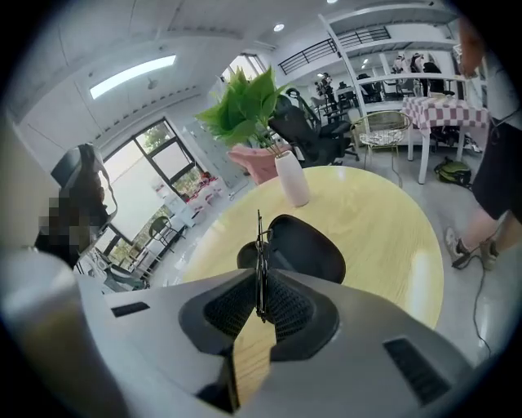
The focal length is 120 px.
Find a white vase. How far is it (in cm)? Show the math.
Pixel: (289, 169)
Endpoints: (280, 183), (303, 175)
Span in pixels = √((303 - 280)² + (183 - 175)²) = 24 px
True span ≈ 5.3 cm
Depth = focal length · true span / span in pixels = 120 · 5.3 / 24 = 26.5 cm
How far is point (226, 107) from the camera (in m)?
0.149
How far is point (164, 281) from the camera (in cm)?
163.1
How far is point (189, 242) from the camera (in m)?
2.132
